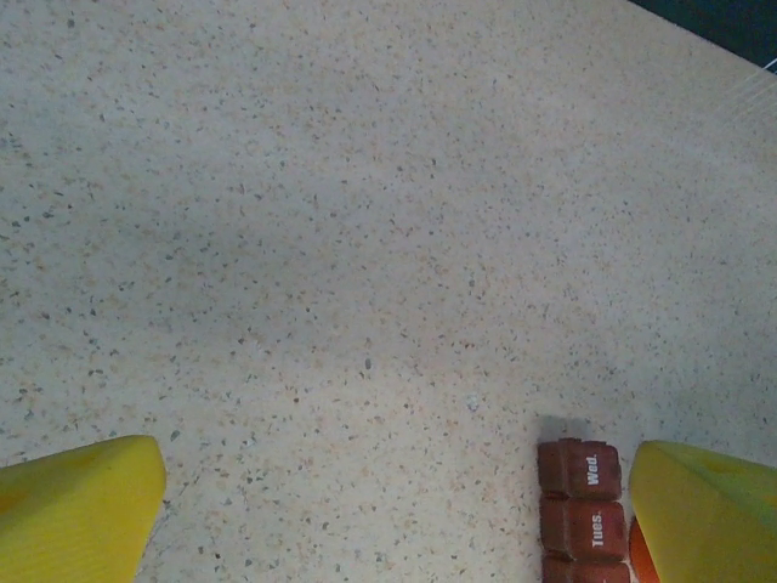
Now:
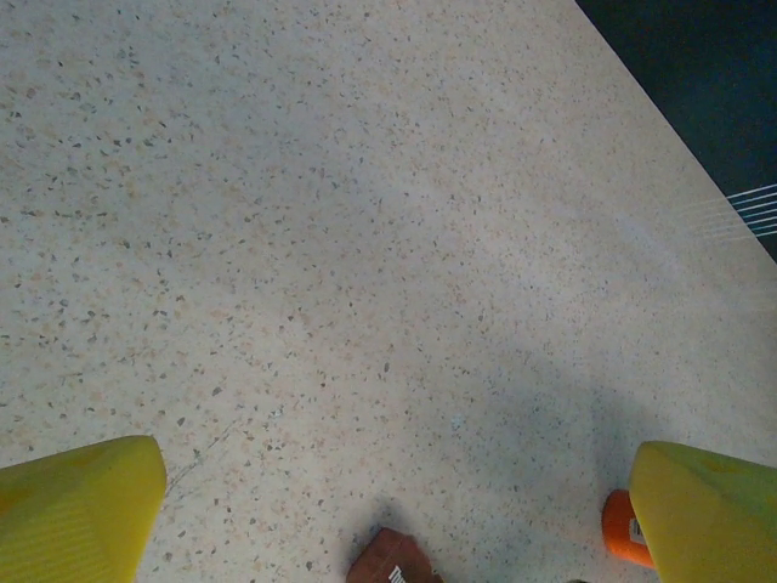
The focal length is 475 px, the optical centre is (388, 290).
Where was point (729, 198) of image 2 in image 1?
[767, 68]
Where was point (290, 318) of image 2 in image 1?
[240, 341]
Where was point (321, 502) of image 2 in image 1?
[325, 526]
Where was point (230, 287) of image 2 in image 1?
[165, 327]
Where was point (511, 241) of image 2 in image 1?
[487, 193]
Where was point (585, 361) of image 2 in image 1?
[625, 295]
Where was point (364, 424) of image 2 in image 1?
[357, 430]
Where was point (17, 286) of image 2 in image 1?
out of view
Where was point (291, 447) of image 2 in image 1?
[275, 474]
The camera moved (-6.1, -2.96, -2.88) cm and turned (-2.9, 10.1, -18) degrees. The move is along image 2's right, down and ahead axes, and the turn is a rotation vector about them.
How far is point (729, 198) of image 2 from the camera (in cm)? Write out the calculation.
Match in image 1: (767, 68)
Lens distortion: small
With the camera's turn undone = (767, 68) rotated by (2.9, -10.1, 18) degrees = (698, 171)
Shift in x = 698 − 729 = -31 px
Pixels from centre = 698 − 388 = 310 px
Depth = (focal length × move right − pixels from centre × move ahead) ÷ shift = (475 × (-6.1) − 310 × (-2.88)) ÷ (-31) = (-2897.5 − (-892.8)) ÷ (-31) = -2004.7 ÷ (-31) = 64.7 cm
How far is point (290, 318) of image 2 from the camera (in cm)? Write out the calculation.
Match in image 1: (240, 341)
Lens distortion: small
With the camera's turn undone = (240, 341) rotated by (2.9, -10.1, 18) degrees = (138, 255)
Shift in x = 138 − 290 = -152 px
Pixels from centre = 138 − 388 = -250 px
Depth = (focal length × move right − pixels from centre × move ahead) ÷ shift = (475 × (-6.1) − (-250) × (-2.88)) ÷ (-152) = (-2897.5 − 720) ÷ (-152) = -3617.5 ÷ (-152) = 23.8 cm
